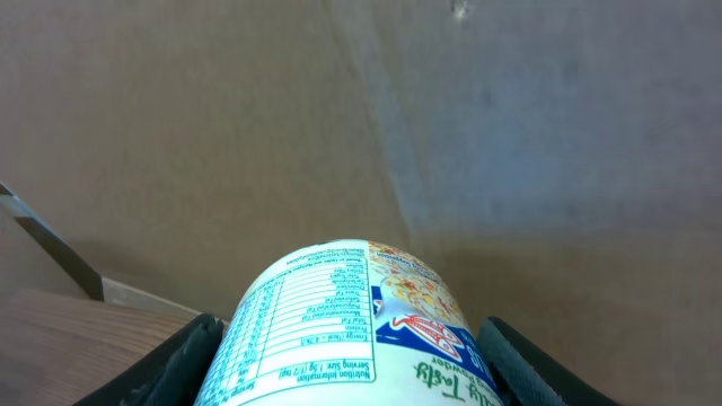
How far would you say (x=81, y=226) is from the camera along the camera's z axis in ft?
1.577

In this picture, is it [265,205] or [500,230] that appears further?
[265,205]

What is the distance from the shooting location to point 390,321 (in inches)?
2.69

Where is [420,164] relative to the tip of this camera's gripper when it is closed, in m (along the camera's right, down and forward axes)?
(0.028, -0.051, 0.069)

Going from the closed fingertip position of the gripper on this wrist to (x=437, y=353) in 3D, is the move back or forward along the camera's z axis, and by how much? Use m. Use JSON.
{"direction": "back", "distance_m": 0.030}

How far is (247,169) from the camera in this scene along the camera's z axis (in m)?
0.227

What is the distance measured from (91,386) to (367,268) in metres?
0.422

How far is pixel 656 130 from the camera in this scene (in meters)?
0.115

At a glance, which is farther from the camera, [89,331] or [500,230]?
[89,331]

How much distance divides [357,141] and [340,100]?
0.021 m

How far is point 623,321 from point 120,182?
15.07 inches

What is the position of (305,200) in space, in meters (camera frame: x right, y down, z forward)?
(-0.031, 0.000, 0.219)

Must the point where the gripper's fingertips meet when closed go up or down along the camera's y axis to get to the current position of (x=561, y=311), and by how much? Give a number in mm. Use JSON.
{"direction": "down", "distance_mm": 20}

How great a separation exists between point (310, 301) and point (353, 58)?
10.8 centimetres

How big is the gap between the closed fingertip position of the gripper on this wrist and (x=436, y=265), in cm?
11.4

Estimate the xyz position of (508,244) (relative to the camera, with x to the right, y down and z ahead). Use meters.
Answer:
(0.070, 0.020, 0.169)

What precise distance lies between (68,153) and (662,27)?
0.441 metres

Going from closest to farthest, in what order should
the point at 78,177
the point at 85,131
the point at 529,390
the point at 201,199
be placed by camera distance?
the point at 529,390 → the point at 201,199 → the point at 85,131 → the point at 78,177

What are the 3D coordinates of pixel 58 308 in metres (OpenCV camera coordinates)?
(-0.433, 0.155, 0.523)

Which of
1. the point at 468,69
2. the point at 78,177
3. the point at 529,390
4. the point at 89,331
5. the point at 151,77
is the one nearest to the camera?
the point at 529,390

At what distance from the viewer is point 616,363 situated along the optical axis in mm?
184

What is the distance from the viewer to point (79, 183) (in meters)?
0.384

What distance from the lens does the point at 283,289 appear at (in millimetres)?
81

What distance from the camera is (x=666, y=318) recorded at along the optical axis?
0.156m

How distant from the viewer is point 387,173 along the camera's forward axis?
0.579 ft

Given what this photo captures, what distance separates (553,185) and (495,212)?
27 millimetres
